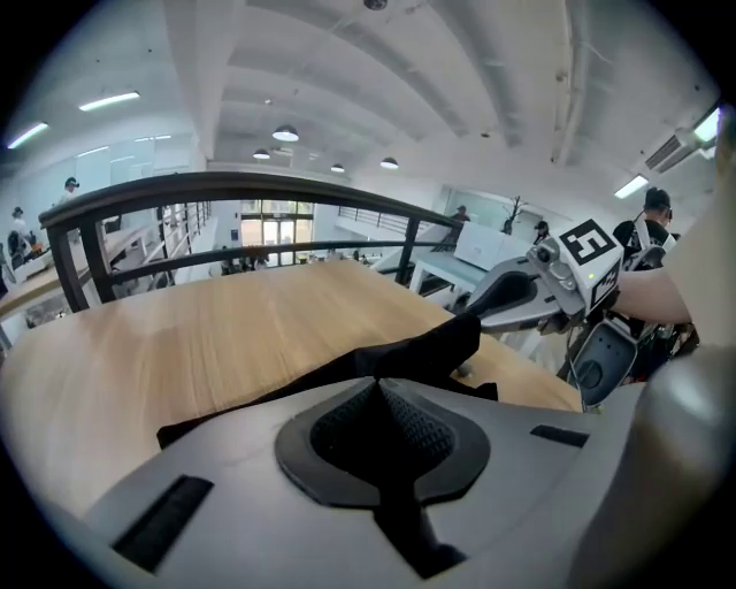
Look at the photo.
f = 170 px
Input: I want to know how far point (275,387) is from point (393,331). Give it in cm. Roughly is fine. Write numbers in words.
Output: Twenty-two centimetres
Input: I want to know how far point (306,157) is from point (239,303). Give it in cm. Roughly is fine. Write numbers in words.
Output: Six hundred ninety-five centimetres
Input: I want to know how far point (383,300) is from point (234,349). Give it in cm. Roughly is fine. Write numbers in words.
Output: Thirty-two centimetres
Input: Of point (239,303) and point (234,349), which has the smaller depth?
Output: Point (234,349)
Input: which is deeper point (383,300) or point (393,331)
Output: Point (383,300)
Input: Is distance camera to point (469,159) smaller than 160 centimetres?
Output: No
